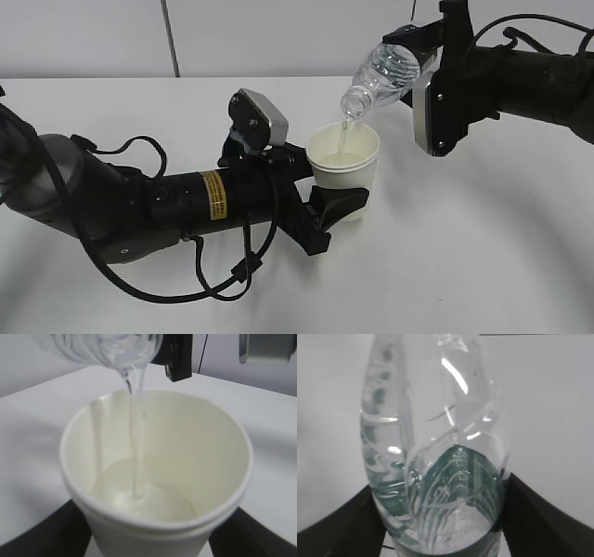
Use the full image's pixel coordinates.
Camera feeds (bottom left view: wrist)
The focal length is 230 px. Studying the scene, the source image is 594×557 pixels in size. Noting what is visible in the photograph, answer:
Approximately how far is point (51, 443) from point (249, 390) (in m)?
0.469

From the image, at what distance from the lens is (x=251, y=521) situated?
0.088m

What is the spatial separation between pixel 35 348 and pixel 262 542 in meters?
0.497

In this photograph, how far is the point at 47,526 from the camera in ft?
0.264

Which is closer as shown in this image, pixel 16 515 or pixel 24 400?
pixel 16 515

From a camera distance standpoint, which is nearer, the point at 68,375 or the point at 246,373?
the point at 68,375

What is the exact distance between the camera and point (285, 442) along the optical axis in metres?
0.357

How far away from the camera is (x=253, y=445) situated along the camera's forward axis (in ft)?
1.118

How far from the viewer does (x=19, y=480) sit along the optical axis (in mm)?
240

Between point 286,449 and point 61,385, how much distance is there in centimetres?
42.3

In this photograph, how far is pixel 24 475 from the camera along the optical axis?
0.247 m

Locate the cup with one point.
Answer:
[185, 450]

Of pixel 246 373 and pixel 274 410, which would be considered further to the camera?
pixel 246 373

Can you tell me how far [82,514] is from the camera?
9.8 cm

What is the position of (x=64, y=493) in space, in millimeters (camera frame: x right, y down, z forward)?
(-84, 56, 230)

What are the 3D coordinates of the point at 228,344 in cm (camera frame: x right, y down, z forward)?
(20.6, -23.9, 58.9)

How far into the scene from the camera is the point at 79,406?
0.399 metres

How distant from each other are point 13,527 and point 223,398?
1.445 feet
